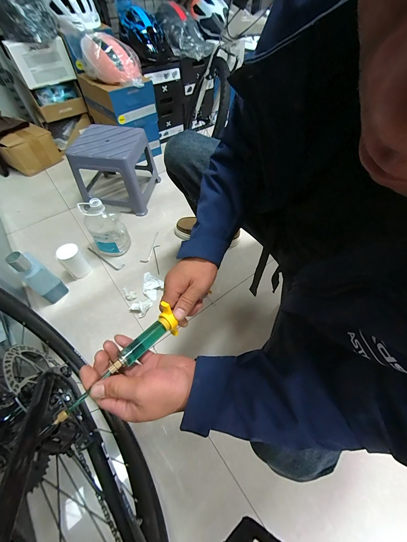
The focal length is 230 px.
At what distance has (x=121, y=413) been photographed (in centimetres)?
29.6

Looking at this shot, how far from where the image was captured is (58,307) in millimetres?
797

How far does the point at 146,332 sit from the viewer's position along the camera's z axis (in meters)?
0.351

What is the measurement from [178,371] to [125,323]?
0.530m

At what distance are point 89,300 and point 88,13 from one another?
1.279 metres

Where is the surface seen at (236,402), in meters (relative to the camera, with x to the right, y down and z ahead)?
(0.039, 0.150, 0.271)

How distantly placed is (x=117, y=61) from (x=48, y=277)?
3.094 feet

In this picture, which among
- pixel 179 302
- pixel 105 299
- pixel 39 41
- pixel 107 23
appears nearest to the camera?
pixel 179 302

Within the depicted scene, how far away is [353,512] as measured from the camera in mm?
539

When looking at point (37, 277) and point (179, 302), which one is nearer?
point (179, 302)

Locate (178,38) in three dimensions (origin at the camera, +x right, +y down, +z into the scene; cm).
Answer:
(-12.2, -115.5, 107.4)

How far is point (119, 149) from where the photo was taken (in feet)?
2.885

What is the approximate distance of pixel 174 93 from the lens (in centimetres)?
119.0

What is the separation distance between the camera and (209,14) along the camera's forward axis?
1.091 m

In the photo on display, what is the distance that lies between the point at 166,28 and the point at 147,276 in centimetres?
121.3

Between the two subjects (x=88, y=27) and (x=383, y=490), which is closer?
(x=383, y=490)

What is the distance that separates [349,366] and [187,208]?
92.7 centimetres

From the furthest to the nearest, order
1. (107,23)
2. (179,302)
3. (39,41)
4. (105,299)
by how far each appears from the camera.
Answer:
(107,23)
(39,41)
(105,299)
(179,302)

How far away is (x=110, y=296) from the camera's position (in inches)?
32.43

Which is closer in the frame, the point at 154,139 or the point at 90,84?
the point at 90,84

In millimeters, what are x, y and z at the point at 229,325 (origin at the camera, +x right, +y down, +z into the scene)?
(90, 178, 763)

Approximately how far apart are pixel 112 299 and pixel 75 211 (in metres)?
0.507

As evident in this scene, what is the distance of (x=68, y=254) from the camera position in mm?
765
